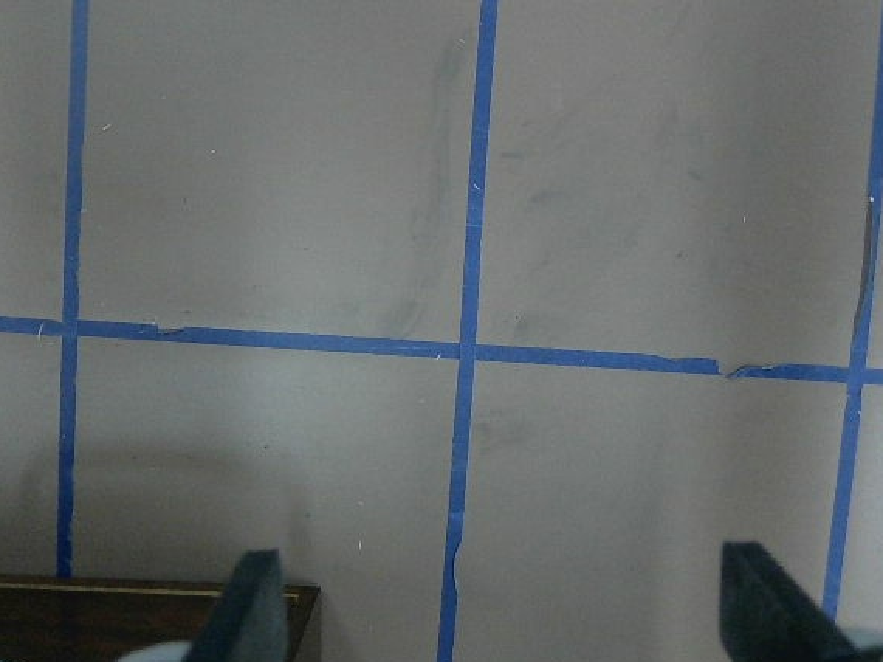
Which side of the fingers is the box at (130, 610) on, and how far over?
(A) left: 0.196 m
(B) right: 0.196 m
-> A
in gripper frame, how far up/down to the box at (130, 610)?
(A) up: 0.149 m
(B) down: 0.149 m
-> B
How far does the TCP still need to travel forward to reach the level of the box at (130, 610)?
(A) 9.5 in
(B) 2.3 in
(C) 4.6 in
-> A
